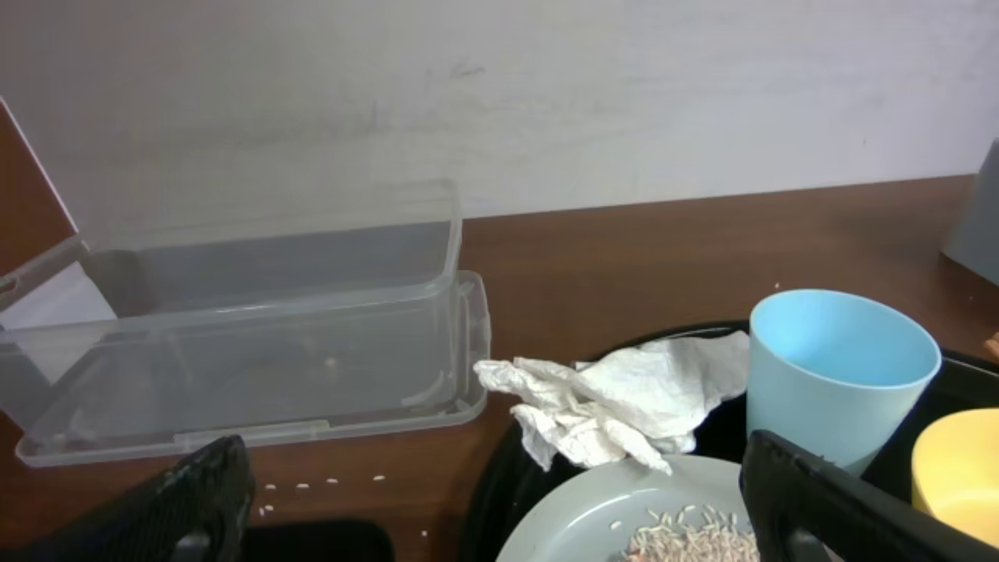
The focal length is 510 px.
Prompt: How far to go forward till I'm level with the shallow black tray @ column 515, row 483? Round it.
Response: Still 13 centimeters.

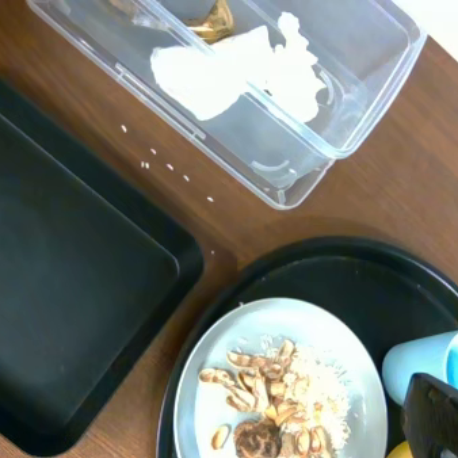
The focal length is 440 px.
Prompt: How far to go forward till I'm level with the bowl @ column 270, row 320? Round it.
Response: Still 24 centimeters.

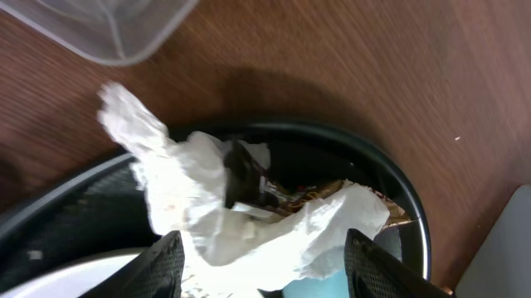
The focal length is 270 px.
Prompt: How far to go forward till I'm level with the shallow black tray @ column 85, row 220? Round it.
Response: Still 3 centimeters.

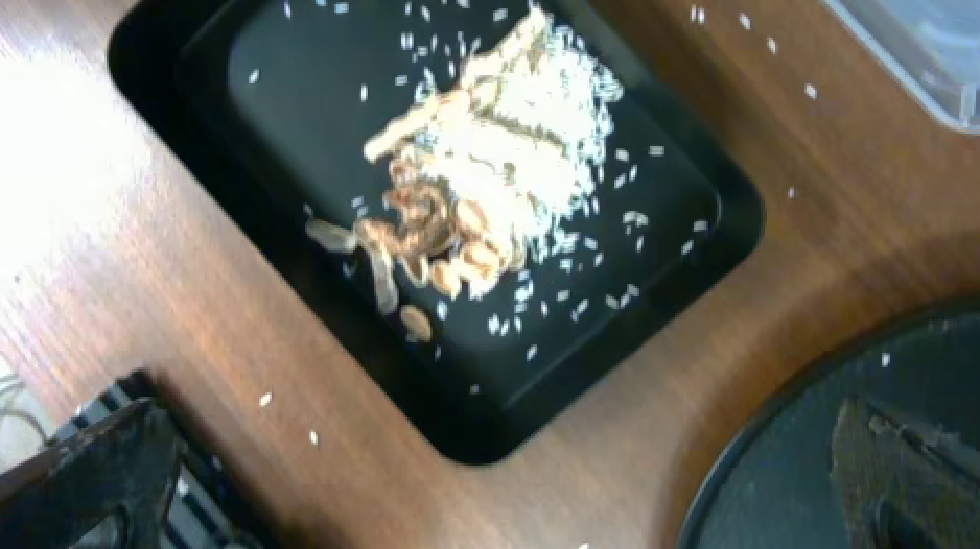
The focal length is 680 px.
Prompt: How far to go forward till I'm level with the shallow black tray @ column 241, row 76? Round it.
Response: Still 27 centimeters.

